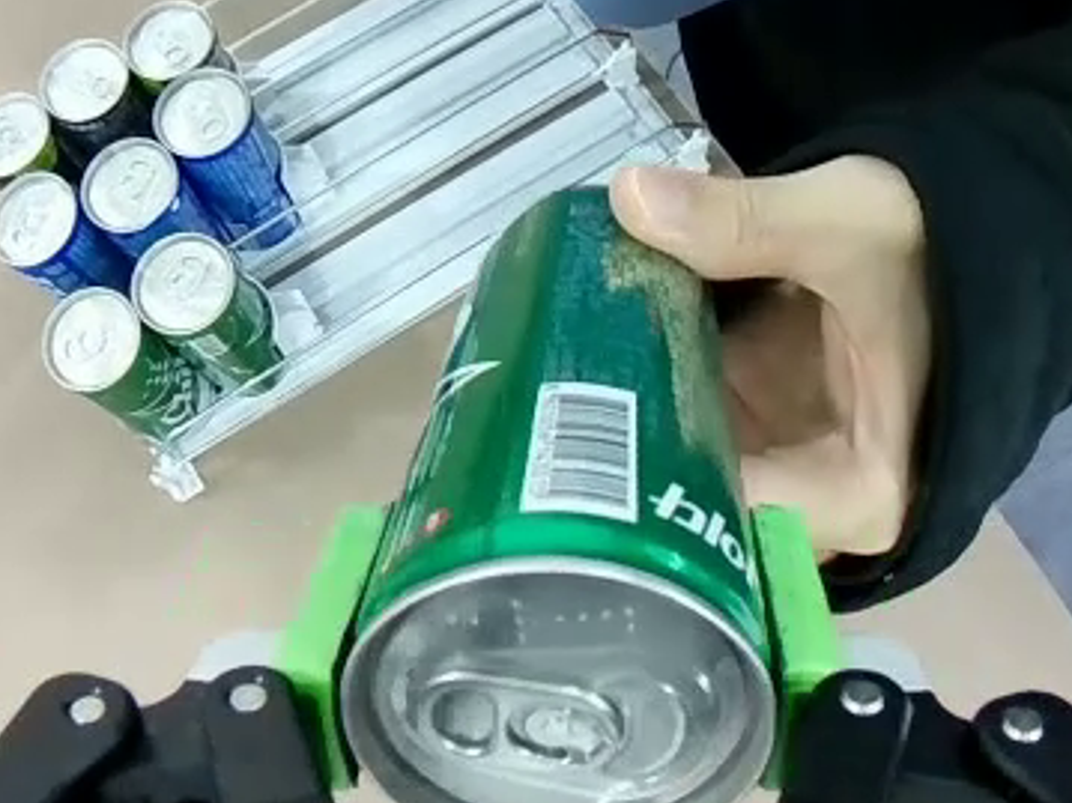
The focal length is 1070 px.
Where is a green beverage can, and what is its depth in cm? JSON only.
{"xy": [559, 694], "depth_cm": 10.6}
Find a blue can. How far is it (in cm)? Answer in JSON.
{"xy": [43, 237], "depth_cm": 50.3}
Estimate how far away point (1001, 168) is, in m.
0.274
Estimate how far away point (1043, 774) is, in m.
0.088
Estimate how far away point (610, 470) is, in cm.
11.4
